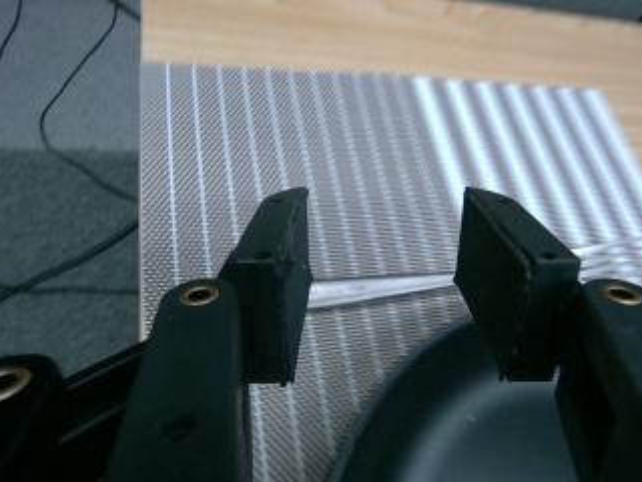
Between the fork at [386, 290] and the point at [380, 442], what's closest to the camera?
The point at [380, 442]
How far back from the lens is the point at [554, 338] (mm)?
80 millimeters
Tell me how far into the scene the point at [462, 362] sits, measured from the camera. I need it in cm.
17.0 centimeters
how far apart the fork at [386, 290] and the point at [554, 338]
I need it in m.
0.121 meters
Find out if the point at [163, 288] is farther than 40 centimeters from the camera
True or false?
False
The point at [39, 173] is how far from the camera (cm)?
89.4 centimeters
